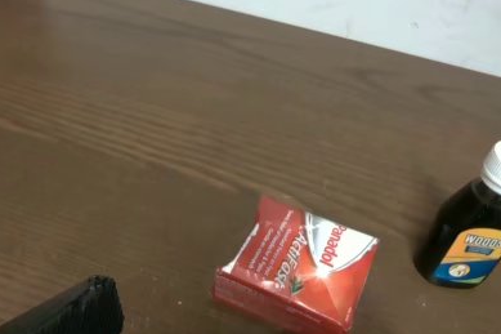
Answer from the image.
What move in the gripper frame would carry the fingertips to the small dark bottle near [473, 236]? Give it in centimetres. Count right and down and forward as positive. 10.4, 9.3, 14.1
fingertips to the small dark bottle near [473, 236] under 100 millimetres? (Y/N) N
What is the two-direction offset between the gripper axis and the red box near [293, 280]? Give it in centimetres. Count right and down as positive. -0.8, 10.3
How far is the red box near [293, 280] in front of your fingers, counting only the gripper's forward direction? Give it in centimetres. 11.3
